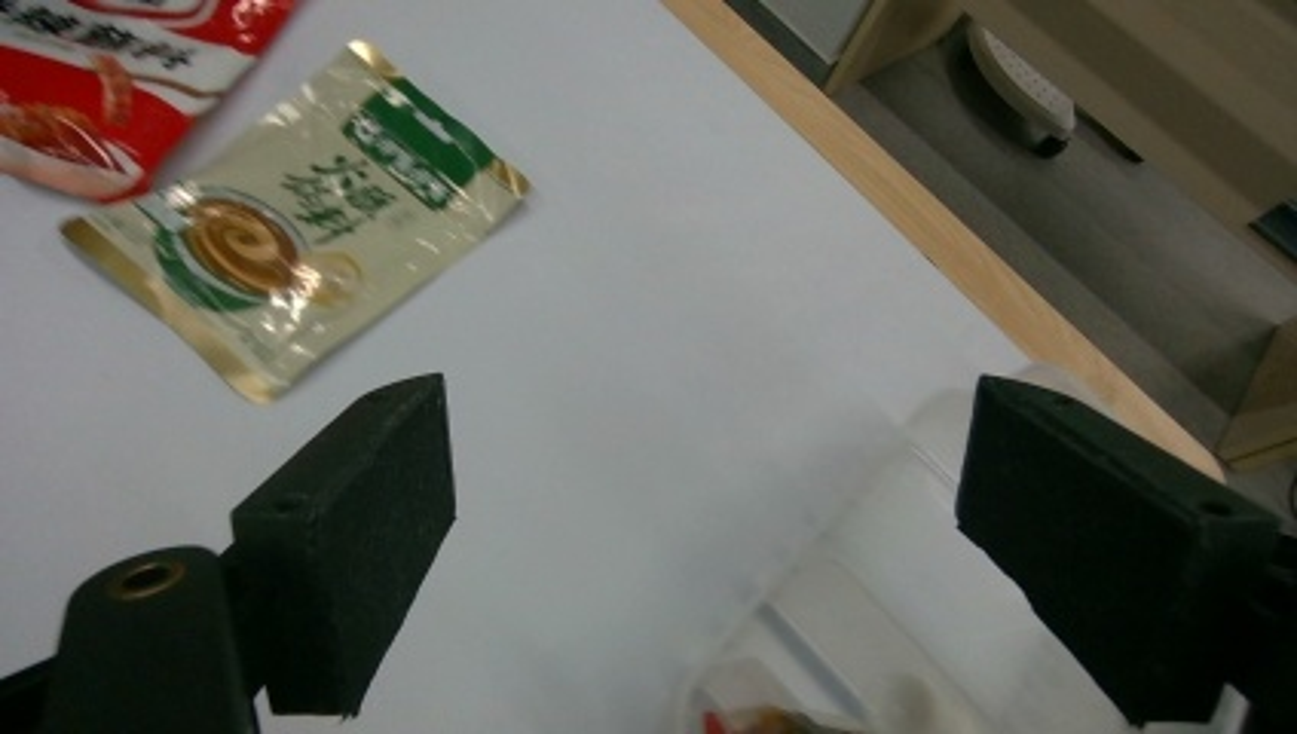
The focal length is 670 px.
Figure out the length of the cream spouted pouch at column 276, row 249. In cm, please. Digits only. 17
